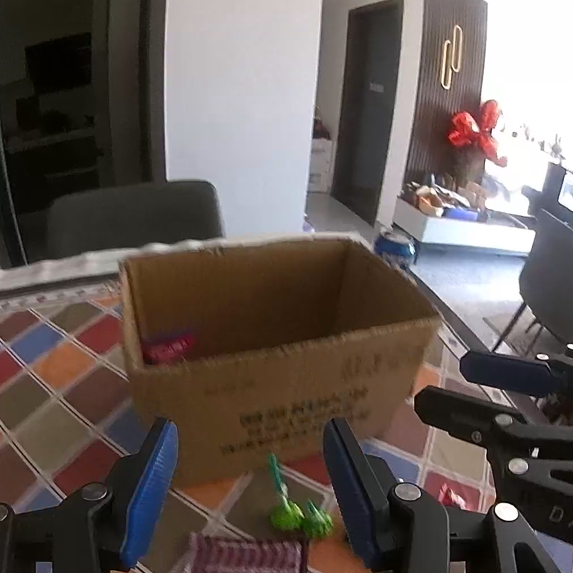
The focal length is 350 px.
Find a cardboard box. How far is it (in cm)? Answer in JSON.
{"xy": [306, 333], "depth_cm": 40.0}
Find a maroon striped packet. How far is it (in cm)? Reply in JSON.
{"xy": [220, 561], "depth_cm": 22.7}
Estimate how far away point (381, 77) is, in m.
2.298
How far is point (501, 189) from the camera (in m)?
2.297
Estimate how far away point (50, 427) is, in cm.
31.9
